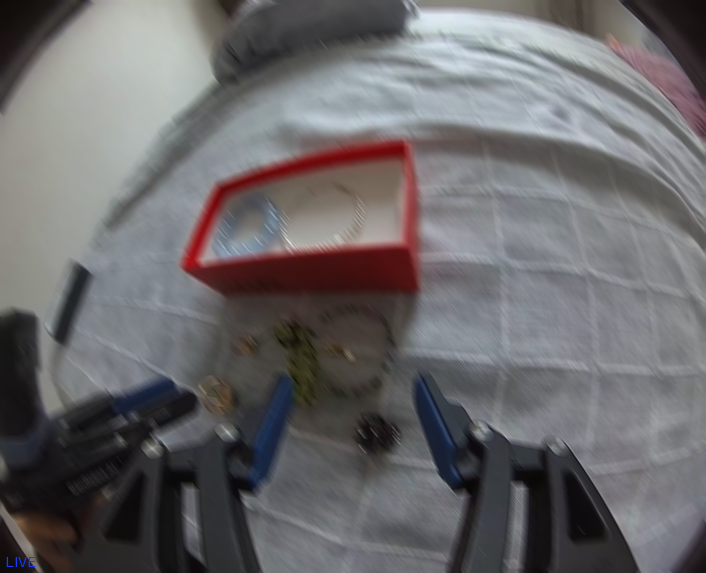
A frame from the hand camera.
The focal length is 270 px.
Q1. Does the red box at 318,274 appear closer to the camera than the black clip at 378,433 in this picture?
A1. no

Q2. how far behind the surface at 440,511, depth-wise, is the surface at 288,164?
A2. That's about 6.4cm.

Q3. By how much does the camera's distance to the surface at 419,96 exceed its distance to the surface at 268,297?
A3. The surface at 419,96 sits 4.8cm further back.

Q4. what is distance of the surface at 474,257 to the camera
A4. Around 17.8cm.

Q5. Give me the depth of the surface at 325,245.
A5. 17.4cm or so.

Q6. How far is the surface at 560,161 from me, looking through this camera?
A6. 17.6cm from the camera.

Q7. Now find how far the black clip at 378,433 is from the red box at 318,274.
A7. I'd say 10.7cm.

